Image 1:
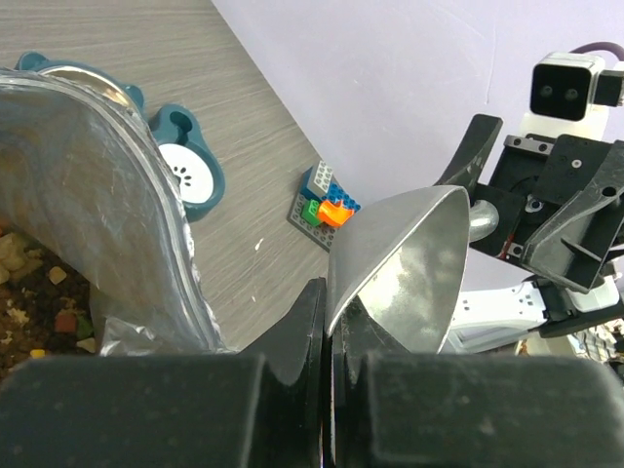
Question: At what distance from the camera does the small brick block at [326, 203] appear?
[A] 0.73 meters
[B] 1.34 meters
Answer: A

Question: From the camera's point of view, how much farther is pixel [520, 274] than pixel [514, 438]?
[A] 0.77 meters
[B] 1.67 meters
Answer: A

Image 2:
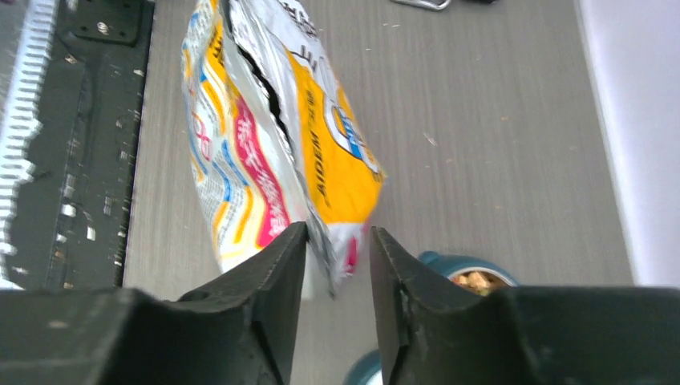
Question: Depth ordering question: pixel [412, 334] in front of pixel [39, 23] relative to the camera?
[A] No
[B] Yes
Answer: B

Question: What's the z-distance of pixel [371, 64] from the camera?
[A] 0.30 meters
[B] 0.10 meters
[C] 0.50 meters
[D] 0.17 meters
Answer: C

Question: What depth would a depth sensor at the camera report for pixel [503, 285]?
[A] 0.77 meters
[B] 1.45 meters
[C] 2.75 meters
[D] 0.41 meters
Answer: D

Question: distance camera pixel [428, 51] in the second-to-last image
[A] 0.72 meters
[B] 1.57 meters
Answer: A

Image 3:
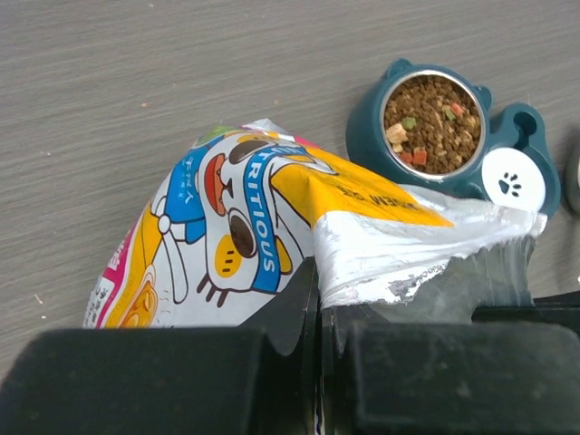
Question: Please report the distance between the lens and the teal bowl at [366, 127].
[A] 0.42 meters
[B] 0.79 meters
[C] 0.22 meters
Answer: A

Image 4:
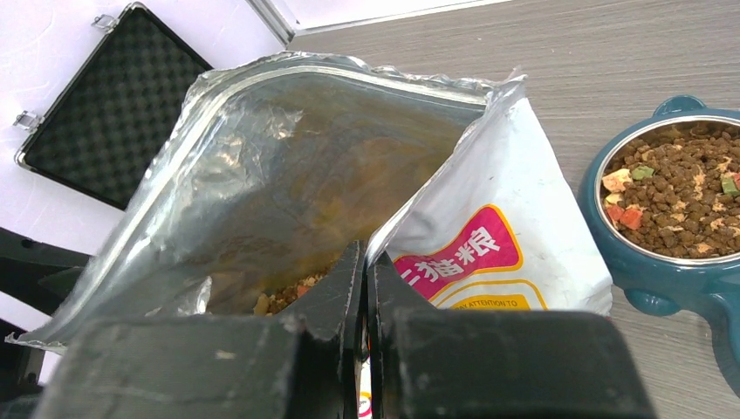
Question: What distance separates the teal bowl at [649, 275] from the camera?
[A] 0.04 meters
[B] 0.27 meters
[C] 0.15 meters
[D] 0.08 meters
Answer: B

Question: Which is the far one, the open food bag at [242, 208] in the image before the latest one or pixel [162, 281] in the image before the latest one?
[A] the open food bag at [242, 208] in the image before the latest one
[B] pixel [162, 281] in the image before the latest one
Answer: B

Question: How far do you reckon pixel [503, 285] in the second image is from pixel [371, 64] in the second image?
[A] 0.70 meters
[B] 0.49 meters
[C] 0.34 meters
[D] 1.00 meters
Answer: C

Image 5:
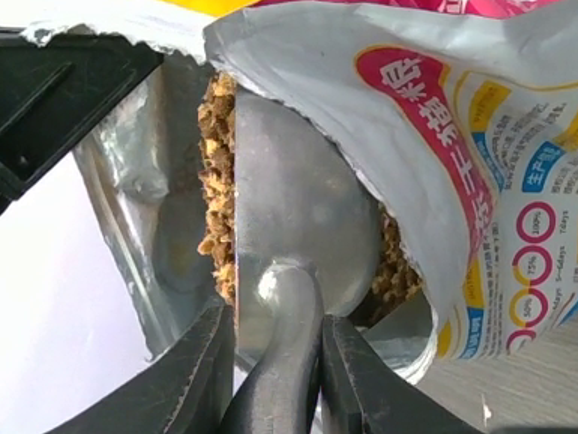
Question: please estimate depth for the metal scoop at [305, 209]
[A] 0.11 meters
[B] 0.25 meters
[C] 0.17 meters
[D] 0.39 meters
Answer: C

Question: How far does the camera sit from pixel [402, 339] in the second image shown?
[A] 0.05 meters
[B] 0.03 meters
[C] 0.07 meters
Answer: C

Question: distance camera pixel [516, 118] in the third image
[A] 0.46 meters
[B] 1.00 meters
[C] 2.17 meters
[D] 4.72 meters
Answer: A

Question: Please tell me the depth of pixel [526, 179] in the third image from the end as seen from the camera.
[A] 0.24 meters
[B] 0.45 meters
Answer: B

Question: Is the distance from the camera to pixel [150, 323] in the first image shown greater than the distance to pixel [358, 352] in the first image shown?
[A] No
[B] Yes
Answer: B

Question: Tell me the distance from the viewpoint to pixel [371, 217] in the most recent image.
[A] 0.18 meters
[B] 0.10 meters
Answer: A

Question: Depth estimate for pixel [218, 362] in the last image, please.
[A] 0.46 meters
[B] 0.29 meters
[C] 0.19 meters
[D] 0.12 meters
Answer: D

